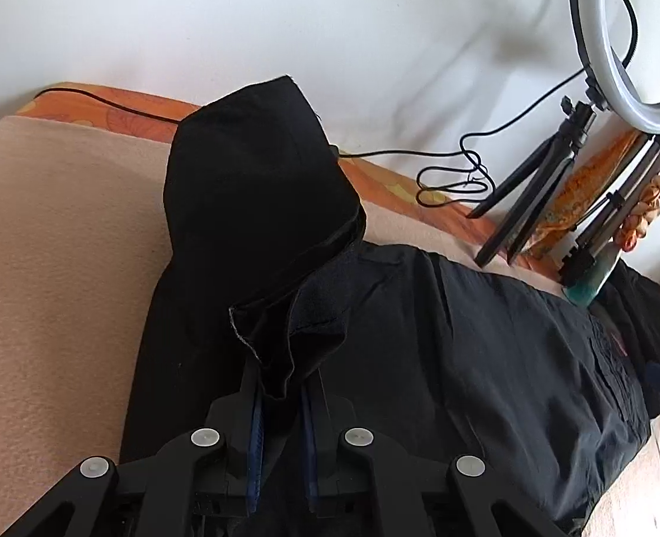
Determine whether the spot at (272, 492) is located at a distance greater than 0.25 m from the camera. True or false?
false

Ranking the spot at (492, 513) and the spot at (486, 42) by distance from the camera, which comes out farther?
the spot at (486, 42)

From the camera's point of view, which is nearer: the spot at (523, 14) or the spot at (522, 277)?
the spot at (523, 14)

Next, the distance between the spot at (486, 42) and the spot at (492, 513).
0.447 m

